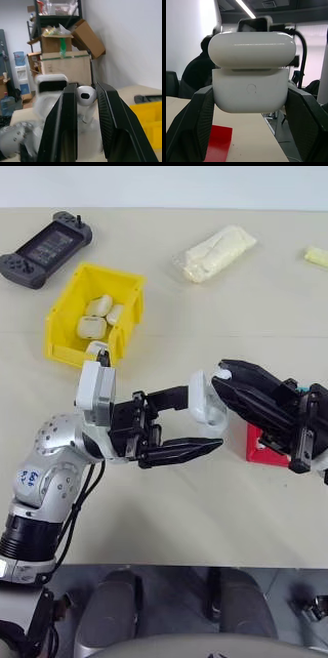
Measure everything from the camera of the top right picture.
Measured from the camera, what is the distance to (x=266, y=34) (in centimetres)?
7.7

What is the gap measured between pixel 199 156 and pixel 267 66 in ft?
0.203

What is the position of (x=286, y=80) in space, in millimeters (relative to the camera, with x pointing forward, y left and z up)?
(89, -26, 0)

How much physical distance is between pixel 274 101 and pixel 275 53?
0.106ft

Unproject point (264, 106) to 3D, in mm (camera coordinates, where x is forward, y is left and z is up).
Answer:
(89, -11, -17)

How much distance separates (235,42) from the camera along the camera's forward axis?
74 mm

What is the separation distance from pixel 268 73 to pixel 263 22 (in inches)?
4.55

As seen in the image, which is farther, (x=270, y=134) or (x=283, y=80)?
(x=270, y=134)

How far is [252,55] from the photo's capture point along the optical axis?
0.246 feet

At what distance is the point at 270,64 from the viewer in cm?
7.9

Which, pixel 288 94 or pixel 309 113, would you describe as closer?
pixel 309 113

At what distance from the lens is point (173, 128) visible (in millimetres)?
60

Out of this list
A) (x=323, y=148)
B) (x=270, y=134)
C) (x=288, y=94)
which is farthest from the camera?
(x=270, y=134)

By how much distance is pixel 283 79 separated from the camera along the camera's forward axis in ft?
0.287

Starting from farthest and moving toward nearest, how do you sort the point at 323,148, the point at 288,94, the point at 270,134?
the point at 270,134 > the point at 288,94 > the point at 323,148

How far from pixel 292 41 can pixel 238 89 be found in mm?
43

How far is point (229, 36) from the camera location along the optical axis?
76 millimetres

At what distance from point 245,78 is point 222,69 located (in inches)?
0.63

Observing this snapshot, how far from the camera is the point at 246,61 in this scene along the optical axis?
77 millimetres

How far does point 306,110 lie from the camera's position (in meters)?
0.068

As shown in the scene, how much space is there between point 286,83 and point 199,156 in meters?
0.066

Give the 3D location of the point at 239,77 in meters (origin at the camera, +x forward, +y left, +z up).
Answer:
(0.086, 0.005, 0.002)

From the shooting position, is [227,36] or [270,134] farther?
[270,134]
